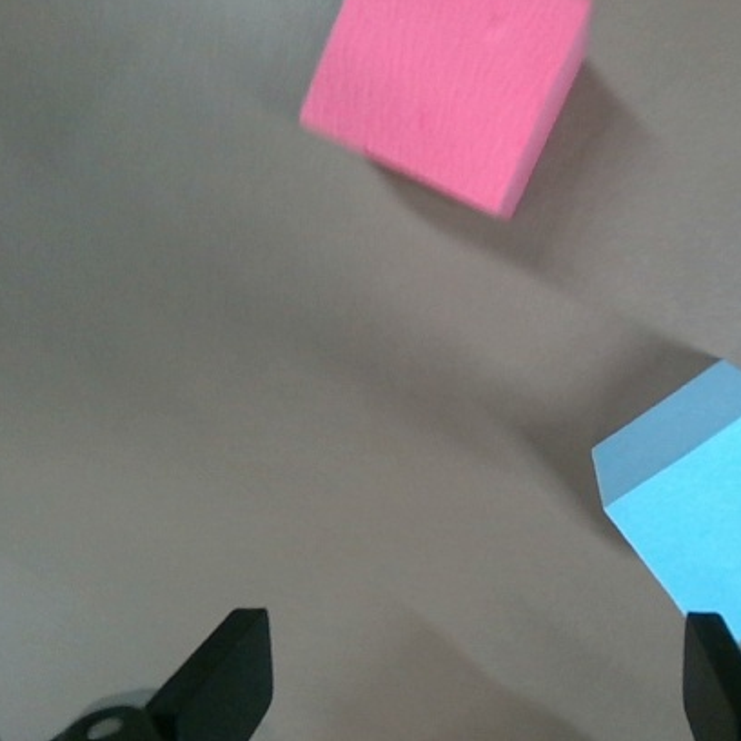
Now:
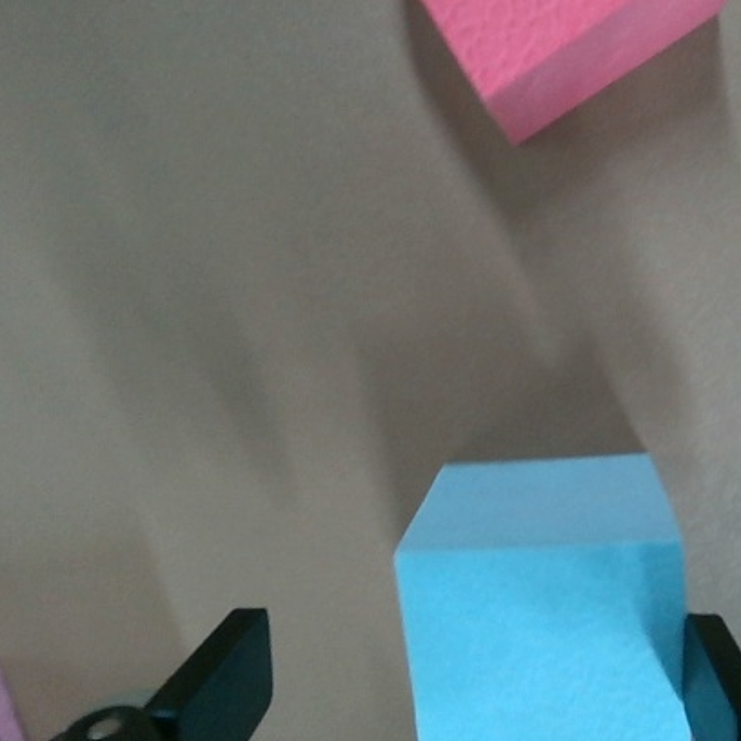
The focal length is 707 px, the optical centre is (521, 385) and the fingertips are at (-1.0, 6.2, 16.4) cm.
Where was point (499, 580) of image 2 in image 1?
[677, 488]
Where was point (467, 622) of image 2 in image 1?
[673, 525]
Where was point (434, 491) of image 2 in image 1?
[598, 465]
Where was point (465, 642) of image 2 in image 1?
[680, 538]
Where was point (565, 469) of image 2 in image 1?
[673, 403]
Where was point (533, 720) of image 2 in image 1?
out of view
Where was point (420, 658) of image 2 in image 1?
[657, 563]
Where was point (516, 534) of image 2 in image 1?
[670, 455]
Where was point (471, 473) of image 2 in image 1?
[613, 441]
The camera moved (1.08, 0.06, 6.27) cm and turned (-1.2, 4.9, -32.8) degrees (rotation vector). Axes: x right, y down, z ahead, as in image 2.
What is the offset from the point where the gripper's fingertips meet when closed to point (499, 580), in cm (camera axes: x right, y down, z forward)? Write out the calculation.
In image 1: (677, 488)
Lens distortion: small
Corrected for the turn = (677, 488) rotated by (1.2, -4.9, 32.8) degrees = (542, 523)
Disparity in y = 523 − 580 = -57 px
Pixels from centre = 523 − 385 = 138 px
Depth = (focal length × move down − pixels from centre × move ahead) / disparity = (707 × 0.06 − 138 × 6.27) / (-57) = (42.42 − 865.26) / (-57) = -822.84 / (-57) = 14.4 cm
Right of the camera = (x − centre x) × depth / focal length = (499 − 521) × 14.4 / 707 = -0.4 cm
Down from the camera = (y − centre y) × depth / focal length = (580 − 385) × 14.4 / 707 = 4.0 cm
From the fingertips = (right, down, depth) − fingertips = (-0.4, 4.0, 14.4) − (-1.0, 6.2, 16.4) = (0.6, -2.2, -2.0) cm
Between the fingers? no
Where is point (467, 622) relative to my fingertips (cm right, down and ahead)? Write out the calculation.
In image 1: (673, 525)
Lens distortion: small
Corrected for the turn = (673, 525) rotated by (1.2, -4.9, 32.8) degrees = (519, 552)
Disparity in y = 552 − 622 = -70 px
Pixels from centre = 552 − 385 = 167 px
Depth = (focal length × move down − pixels from centre × move ahead) / disparity = (707 × 0.06 − 167 × 6.27) / (-70) = (42.42 − 1047.09) / (-70) = -1004.67 / (-70) = 14.4 cm
Right of the camera = (x − centre x) × depth / focal length = (467 − 521) × 14.4 / 707 = -1.1 cm
Down from the camera = (y − centre y) × depth / focal length = (622 − 385) × 14.4 / 707 = 4.8 cm
From the fingertips = (right, down, depth) − fingertips = (-1.1, 4.8, 14.4) − (-1.0, 6.2, 16.4) = (-0.1, -1.4, -2.0) cm
Between the fingers? maybe
